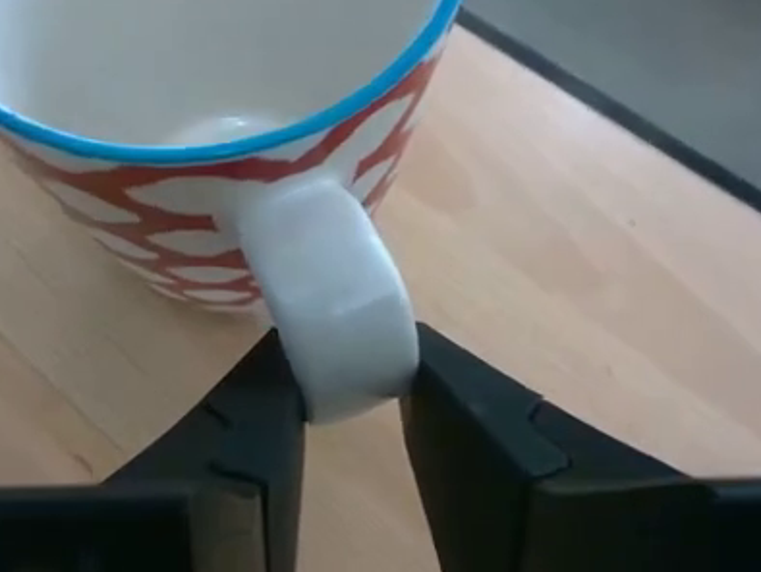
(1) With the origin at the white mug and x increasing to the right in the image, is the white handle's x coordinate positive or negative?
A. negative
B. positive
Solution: B. positive
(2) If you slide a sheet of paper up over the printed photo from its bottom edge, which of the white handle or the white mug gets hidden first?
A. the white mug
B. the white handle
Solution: B. the white handle
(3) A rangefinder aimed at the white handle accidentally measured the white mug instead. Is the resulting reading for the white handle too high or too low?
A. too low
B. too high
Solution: B. too high
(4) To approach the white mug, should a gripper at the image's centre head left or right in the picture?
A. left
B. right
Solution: A. left
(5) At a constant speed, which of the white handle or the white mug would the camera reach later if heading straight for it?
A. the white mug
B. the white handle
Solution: A. the white mug
